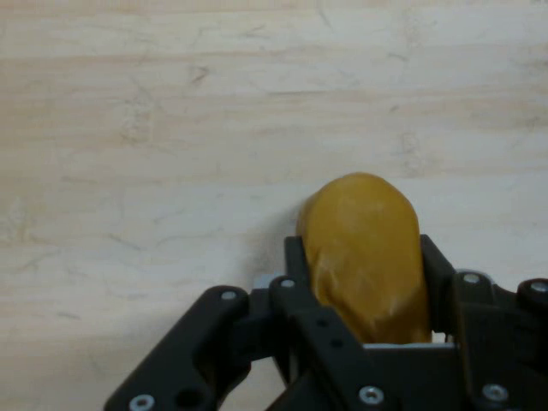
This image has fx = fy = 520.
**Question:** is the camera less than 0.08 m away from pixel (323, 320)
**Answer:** No.

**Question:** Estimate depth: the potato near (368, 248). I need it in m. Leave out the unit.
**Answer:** 0.17

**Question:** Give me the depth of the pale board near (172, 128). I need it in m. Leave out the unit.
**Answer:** 0.23

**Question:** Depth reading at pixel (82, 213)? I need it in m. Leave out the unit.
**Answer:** 0.22

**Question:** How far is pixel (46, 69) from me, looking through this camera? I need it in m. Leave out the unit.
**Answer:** 0.24

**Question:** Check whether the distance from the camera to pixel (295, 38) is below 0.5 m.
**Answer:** Yes.

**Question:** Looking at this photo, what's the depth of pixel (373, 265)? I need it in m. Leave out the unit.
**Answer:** 0.17

